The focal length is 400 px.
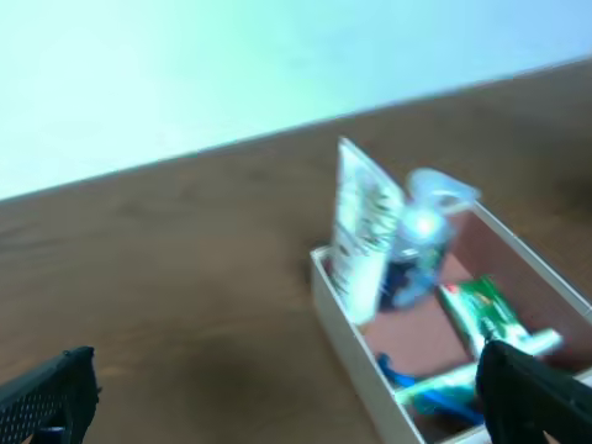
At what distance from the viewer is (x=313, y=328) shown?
0.434 metres

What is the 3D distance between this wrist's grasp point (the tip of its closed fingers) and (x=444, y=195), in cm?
28.5

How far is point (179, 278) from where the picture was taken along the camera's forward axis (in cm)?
48.5

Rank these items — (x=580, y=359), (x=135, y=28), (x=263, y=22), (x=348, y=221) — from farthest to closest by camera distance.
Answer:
1. (x=263, y=22)
2. (x=135, y=28)
3. (x=580, y=359)
4. (x=348, y=221)

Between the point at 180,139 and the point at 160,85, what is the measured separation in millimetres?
95

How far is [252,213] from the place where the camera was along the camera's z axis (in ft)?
1.835

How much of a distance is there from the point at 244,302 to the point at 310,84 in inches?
14.95

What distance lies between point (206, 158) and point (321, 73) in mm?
231

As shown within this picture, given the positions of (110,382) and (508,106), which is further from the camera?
(508,106)

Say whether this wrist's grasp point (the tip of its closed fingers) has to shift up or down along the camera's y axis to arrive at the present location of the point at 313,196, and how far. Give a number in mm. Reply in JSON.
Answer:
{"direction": "up", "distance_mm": 70}

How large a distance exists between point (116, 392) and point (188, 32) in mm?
450

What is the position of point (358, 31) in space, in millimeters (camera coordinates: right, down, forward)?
(96, -294, 621)

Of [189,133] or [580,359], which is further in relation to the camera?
[189,133]

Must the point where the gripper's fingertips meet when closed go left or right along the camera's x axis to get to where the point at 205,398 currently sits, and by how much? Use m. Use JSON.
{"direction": "left", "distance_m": 0.083}

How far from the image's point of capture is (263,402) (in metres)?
0.380

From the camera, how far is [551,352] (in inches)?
15.37

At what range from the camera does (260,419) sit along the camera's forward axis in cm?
36.9

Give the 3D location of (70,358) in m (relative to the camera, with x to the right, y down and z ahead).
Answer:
(-0.048, 0.029, 0.083)

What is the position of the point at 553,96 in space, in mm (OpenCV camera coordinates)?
(471, -230, 749)

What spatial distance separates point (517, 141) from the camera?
0.656 m

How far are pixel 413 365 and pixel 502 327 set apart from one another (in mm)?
94

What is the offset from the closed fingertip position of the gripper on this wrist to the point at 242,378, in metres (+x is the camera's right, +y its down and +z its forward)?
(-0.049, 0.122, 0.302)

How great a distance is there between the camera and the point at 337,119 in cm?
71.8

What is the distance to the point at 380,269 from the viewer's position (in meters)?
0.338

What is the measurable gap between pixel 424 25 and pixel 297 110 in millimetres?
245

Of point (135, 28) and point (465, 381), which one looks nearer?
point (465, 381)

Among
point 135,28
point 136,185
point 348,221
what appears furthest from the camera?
point 136,185
